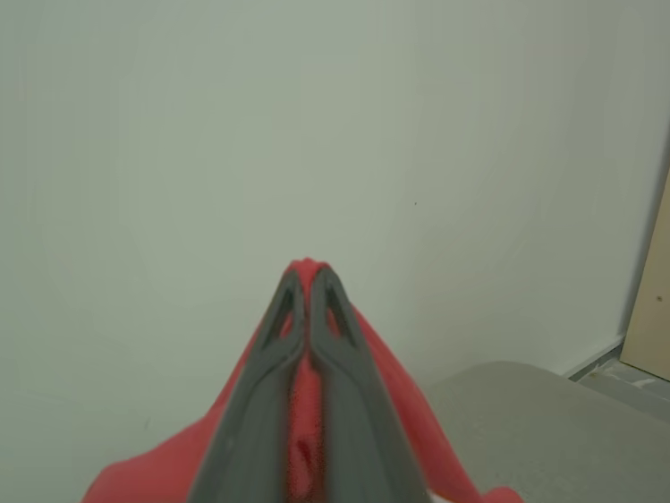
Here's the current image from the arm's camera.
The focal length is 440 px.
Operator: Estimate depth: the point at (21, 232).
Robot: 355 millimeters.
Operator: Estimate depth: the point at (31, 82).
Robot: 341 millimeters.
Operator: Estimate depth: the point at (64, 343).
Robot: 392 millimeters.
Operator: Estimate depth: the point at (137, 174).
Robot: 408 millimeters.
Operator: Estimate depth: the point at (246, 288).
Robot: 506 millimeters.
